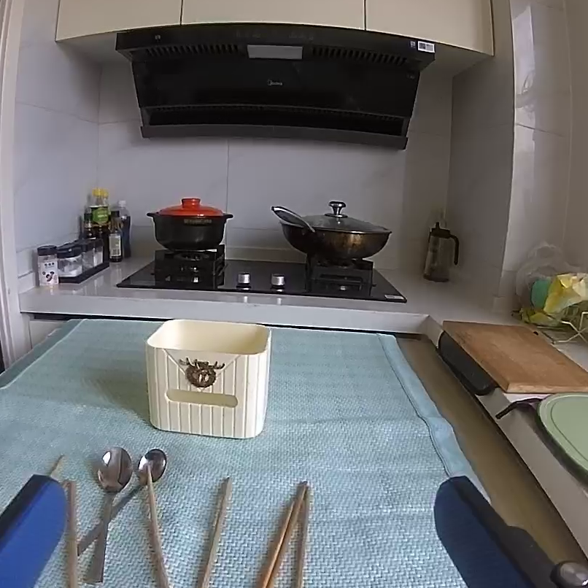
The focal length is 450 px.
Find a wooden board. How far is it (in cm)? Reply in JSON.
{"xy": [516, 355], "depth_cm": 70.6}
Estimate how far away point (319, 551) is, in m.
0.412
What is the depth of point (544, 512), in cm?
44.1
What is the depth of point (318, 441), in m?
0.606
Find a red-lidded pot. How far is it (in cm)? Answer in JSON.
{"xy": [184, 227], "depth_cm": 121.6}
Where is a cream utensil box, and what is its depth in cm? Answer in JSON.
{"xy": [204, 368], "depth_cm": 57.4}
